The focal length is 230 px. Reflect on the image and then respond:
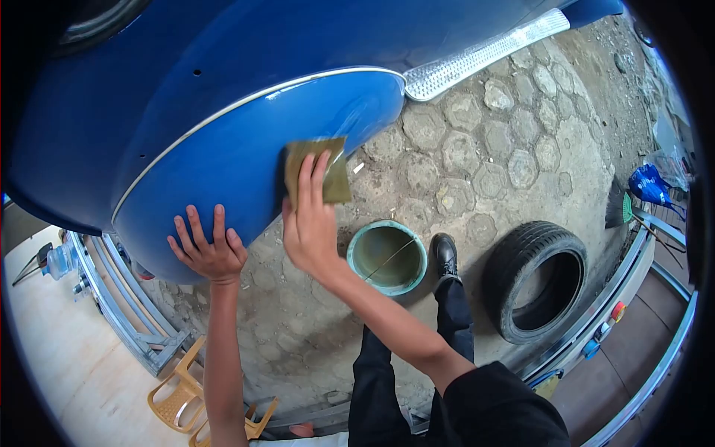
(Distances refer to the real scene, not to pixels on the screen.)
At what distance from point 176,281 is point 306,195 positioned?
5.068 ft

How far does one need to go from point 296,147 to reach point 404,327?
29.3 cm

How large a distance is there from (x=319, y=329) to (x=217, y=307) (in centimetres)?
102.1

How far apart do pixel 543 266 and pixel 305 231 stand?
1.332 meters

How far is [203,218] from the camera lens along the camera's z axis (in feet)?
0.815

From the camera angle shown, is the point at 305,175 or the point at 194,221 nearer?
the point at 194,221

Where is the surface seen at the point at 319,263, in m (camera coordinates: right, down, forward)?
(-0.050, 0.043, 0.317)

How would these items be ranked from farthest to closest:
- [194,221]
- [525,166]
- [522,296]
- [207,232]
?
[522,296]
[525,166]
[207,232]
[194,221]

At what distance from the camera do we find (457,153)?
2.804 ft

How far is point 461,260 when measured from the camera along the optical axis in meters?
1.016

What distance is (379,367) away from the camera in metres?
0.691

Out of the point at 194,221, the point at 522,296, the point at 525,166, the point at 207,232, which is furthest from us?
the point at 522,296

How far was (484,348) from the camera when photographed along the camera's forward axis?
118.0 cm

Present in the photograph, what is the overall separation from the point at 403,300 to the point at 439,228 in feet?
1.242

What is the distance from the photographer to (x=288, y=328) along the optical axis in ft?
4.111

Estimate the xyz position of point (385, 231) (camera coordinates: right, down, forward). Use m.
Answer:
(0.132, -0.004, 0.994)

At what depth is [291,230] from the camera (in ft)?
0.970

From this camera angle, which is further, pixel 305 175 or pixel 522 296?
pixel 522 296

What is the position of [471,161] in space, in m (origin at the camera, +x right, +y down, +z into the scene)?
(0.506, -0.308, 0.868)

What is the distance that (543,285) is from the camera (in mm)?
1016

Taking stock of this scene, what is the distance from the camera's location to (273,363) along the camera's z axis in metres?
1.349

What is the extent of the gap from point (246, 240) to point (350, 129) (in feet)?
0.805
